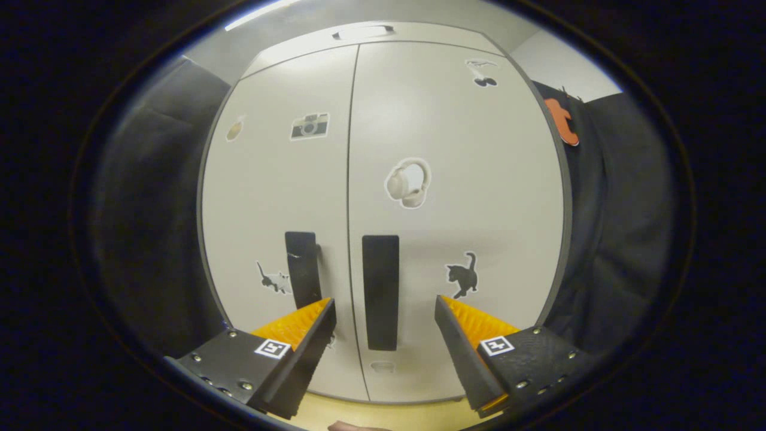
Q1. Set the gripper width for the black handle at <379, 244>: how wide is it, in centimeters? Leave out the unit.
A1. 3.1

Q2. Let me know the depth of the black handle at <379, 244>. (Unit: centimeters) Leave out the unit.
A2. 15.9

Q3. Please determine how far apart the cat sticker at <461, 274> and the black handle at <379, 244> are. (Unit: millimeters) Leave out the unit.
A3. 101

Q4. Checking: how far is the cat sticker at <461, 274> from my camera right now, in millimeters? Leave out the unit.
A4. 187

